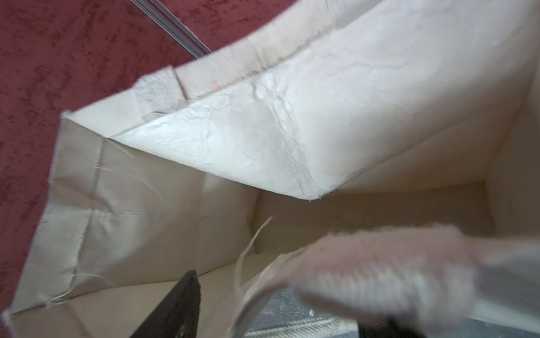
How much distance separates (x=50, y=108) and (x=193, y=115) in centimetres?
49.2

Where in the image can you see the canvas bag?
(304,121)

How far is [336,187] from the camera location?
0.24 meters

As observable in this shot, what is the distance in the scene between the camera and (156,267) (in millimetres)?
260

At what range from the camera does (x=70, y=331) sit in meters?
0.18

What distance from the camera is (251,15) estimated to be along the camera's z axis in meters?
0.55

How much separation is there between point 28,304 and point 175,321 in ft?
0.57

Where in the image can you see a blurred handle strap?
[388,266]

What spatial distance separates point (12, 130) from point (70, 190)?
42.3cm

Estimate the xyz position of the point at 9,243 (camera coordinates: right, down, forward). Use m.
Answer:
(-0.497, 0.130, 0.464)

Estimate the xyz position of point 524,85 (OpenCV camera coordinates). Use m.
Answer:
(0.156, -0.047, 0.139)

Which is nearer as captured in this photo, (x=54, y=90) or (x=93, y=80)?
(x=54, y=90)

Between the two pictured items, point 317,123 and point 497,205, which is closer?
point 317,123

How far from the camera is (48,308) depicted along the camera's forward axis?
179mm

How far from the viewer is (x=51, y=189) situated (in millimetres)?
184

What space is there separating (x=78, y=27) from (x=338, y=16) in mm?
630

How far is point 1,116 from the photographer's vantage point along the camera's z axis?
1.420ft

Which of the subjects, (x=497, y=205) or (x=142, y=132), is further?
(x=497, y=205)

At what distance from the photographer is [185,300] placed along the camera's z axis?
84 mm
